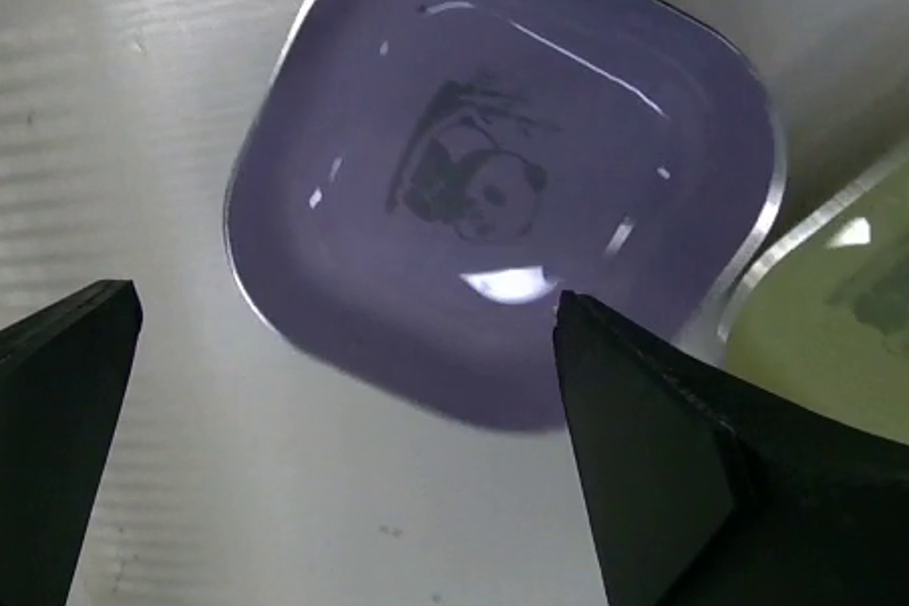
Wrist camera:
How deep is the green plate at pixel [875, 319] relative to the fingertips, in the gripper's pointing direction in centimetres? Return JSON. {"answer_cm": 6.0}
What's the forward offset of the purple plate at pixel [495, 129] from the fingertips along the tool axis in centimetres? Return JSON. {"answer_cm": 10.1}
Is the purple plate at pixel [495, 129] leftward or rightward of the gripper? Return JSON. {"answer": "right"}
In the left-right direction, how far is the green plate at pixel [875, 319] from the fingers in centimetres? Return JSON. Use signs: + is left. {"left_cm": -17.5}
